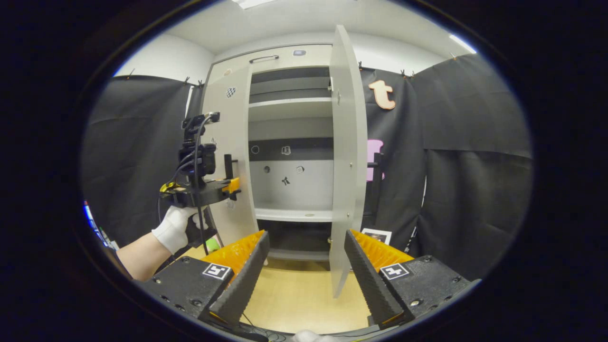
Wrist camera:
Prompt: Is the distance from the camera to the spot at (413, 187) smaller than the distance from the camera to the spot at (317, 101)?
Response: no

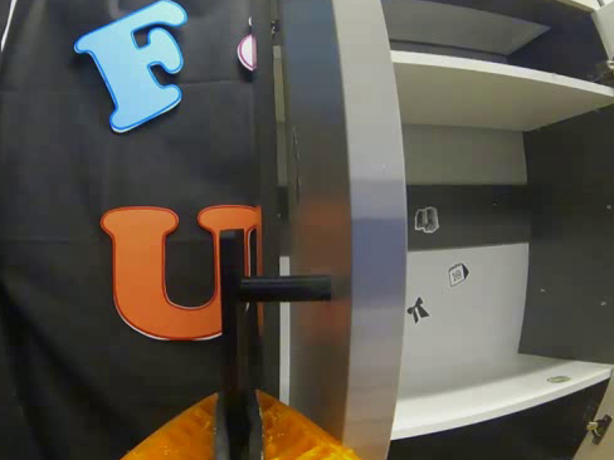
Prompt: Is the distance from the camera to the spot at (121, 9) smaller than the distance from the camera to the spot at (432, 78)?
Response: no

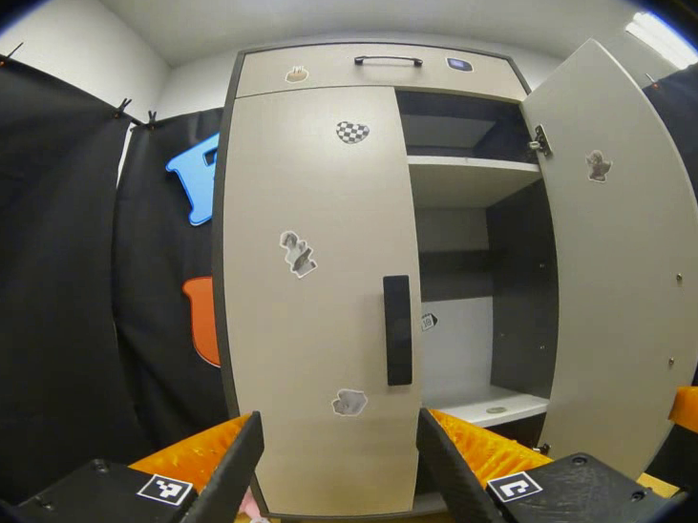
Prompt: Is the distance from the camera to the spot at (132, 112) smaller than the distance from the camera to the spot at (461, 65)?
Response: no

